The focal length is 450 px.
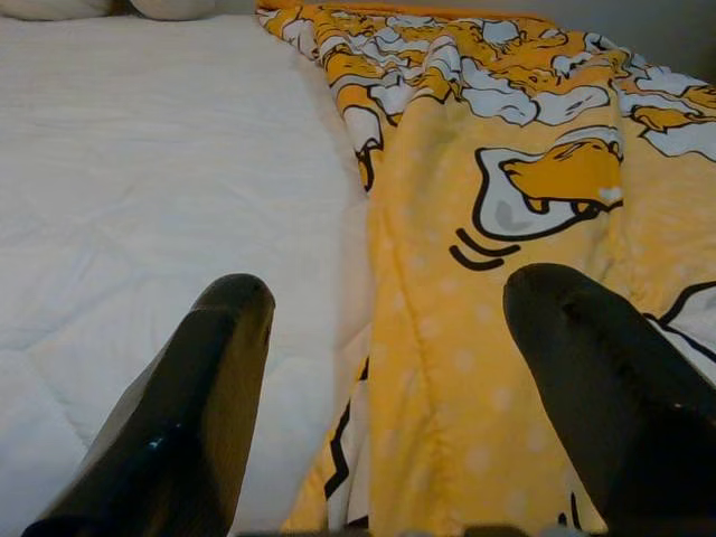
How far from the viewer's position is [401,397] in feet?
0.742

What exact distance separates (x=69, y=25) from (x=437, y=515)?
3.865 ft

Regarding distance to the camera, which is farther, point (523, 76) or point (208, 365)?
point (523, 76)

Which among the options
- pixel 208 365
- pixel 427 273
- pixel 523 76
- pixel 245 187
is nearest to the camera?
pixel 208 365

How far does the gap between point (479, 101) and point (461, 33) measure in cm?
33.4

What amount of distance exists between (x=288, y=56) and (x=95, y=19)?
532 mm

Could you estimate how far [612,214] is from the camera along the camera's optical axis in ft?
1.145

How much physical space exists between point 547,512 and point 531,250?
0.148 meters

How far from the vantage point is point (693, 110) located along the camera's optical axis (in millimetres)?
589

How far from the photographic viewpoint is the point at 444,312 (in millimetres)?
246

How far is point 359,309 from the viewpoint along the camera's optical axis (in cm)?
29.7

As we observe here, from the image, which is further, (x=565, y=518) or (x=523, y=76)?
(x=523, y=76)

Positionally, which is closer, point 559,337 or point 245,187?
point 559,337

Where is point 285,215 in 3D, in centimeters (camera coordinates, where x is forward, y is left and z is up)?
(38.7, 6.0, 4.5)

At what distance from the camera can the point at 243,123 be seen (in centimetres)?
55.3

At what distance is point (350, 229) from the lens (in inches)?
14.40

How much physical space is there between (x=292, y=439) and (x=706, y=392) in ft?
0.723

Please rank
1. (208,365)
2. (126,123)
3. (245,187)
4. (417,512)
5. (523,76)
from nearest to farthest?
(208,365)
(417,512)
(245,187)
(126,123)
(523,76)

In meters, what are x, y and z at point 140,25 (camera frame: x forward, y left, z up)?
(0.991, 0.474, 0.537)

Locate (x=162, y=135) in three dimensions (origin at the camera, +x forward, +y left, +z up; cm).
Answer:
(51.7, 22.1, 15.2)

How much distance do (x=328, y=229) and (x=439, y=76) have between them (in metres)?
0.274

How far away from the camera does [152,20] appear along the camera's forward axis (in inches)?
41.15

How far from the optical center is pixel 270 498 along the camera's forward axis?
9.56 inches
